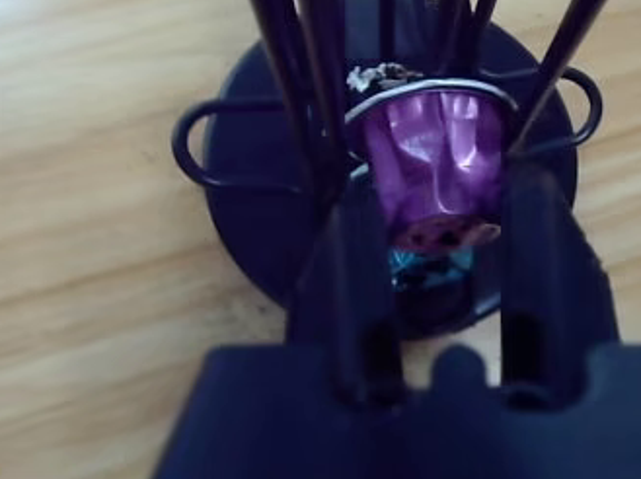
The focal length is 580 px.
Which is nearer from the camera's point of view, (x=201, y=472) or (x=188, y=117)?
(x=201, y=472)

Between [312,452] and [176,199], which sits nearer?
[312,452]

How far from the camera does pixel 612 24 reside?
18.2 centimetres

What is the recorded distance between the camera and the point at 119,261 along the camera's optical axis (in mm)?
181

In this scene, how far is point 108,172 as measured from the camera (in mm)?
188

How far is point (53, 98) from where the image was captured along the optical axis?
0.20 m

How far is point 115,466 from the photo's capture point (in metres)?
0.17

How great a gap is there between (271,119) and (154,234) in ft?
0.15

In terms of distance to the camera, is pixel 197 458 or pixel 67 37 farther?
pixel 67 37

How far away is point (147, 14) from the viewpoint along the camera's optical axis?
7.86 inches

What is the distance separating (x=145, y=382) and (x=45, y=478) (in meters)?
0.03

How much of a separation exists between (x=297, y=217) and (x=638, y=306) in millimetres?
105

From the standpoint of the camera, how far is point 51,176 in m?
0.19

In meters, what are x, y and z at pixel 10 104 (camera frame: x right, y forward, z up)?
(-0.091, 0.196, 0.041)

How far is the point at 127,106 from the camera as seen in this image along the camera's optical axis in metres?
0.19

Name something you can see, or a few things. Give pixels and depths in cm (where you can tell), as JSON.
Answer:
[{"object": "black wire capsule rack", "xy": [254, 222]}, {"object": "purple capsule", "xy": [429, 154], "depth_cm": 10.2}]

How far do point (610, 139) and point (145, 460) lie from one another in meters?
0.16

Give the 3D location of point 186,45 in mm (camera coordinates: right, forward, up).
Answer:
(-42, 195, 62)
